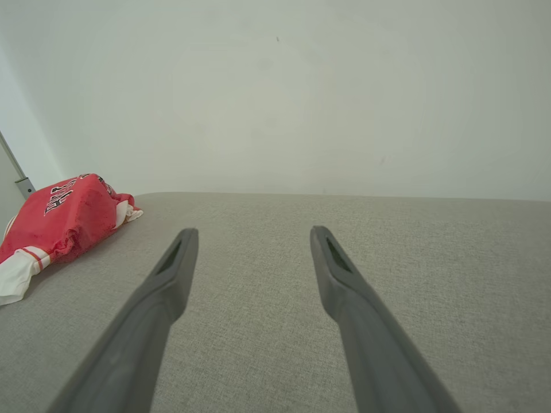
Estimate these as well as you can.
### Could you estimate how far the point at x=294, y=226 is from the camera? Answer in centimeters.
approx. 36.4 cm

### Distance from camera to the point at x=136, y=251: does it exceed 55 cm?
no

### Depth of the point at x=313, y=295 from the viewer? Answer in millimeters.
approx. 251 mm

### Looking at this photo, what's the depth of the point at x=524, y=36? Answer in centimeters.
approx. 40.7 cm

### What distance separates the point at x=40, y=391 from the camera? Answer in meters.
approx. 0.217 m

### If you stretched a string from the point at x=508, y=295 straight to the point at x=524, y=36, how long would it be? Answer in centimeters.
approx. 41.1 cm

